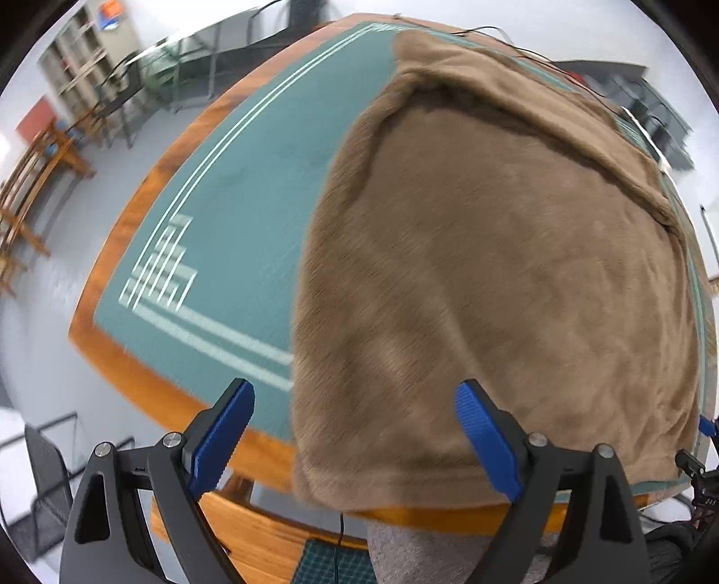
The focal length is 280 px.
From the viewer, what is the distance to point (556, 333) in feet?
0.515

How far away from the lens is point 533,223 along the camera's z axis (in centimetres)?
18.7

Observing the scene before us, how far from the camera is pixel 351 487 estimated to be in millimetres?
130

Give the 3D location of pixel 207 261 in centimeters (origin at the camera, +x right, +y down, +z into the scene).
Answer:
(-11.0, -3.2, 18.0)

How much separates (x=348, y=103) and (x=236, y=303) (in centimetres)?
25.0

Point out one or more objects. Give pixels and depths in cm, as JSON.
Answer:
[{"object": "brown towel", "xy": [494, 278], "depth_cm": 17.0}, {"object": "wooden table", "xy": [131, 363], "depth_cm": 16.5}]

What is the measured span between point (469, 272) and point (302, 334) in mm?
112

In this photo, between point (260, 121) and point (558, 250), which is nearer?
point (558, 250)

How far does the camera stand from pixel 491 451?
7.4 centimetres

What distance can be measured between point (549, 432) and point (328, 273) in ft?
0.575

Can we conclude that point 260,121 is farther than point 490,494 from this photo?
Yes

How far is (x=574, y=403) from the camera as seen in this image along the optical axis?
134mm

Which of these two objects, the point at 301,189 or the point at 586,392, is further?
the point at 301,189

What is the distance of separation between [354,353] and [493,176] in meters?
0.190

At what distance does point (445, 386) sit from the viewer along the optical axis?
0.147 meters

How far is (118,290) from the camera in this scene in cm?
17.7

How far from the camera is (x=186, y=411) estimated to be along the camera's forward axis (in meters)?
0.157

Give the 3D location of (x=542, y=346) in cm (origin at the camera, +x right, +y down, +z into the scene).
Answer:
(12.3, 2.8, 15.4)
